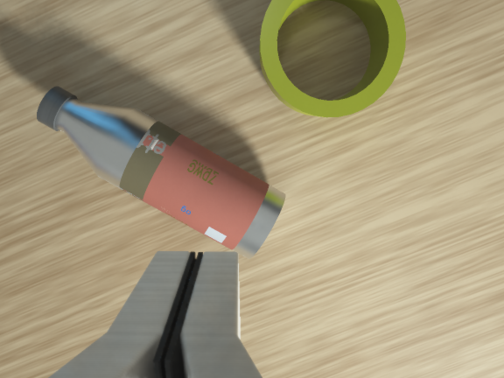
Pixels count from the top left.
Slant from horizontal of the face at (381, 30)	90 deg
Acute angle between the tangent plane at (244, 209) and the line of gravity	72 deg
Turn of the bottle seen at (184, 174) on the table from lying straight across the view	30 deg
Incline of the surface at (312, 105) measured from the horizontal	0 deg
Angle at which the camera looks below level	80 deg
